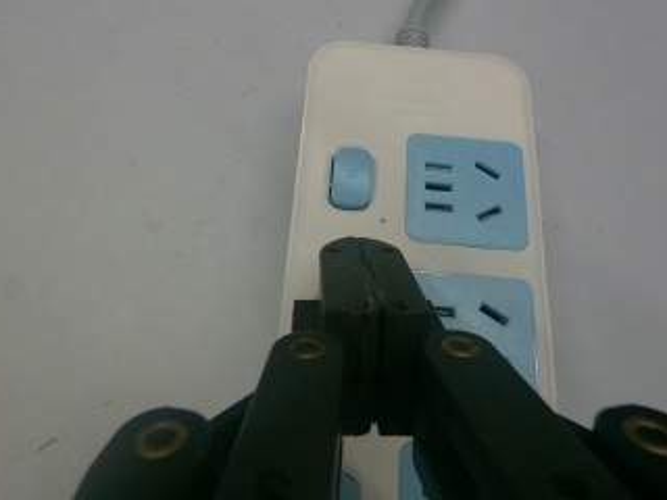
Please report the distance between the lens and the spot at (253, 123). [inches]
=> 7 in
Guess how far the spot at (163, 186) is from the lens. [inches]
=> 6 in
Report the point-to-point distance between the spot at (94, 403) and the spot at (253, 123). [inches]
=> 4 in
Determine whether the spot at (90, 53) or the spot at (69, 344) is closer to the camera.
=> the spot at (69, 344)
